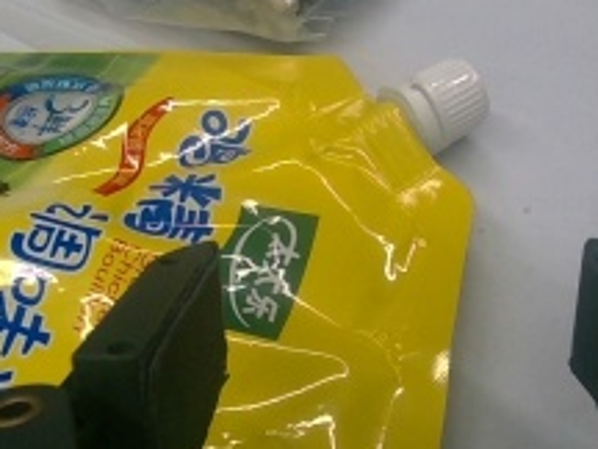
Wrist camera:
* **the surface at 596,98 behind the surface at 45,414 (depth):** 10 cm
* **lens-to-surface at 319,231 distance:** 14 cm
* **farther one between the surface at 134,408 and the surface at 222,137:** the surface at 222,137
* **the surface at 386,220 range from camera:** 14 cm
